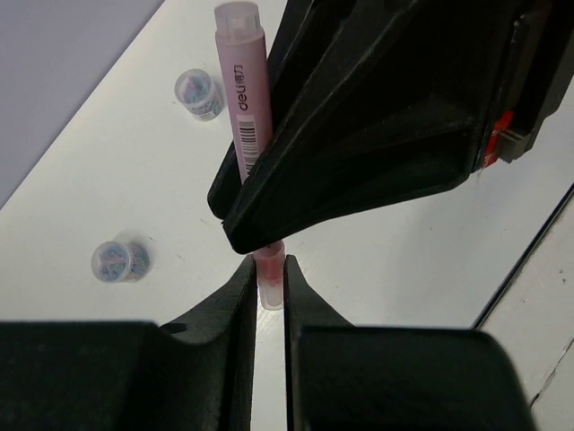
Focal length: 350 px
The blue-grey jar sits 20.2 in from the camera.
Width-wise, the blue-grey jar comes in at 3.0 in.
